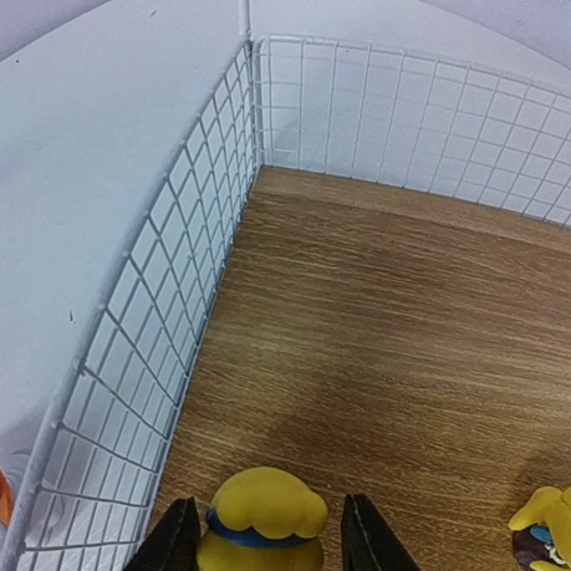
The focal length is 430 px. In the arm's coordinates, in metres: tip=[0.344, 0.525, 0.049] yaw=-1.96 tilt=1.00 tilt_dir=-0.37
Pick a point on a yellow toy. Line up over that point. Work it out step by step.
Yellow toy: at (260, 546)
Spot straight below the gripper: (269, 517)
Error right in the picture ≈ -0.001 m
Error up in the picture ≈ -0.007 m
Picture right, in the arm's axes = (cos(yaw), sin(yaw)) = (cos(-1.96), sin(-1.96)) = (-0.379, -0.925)
Picture up, in the arm's axes = (-sin(yaw), cos(yaw)) = (0.925, -0.379)
Move = error right × picture right + error up × picture up = -0.001 × (-0.379, -0.925) + (-0.007) × (0.925, -0.379) = (-0.006, 0.004) m
Target = tip + move = (0.344, 0.525) + (-0.006, 0.004) = (0.338, 0.529) m
Distance to move = √((-0.006)² + 0.004²) = 0.007 m
Already lined up (within 0.02 m)? 0.007 < 0.02, so yes
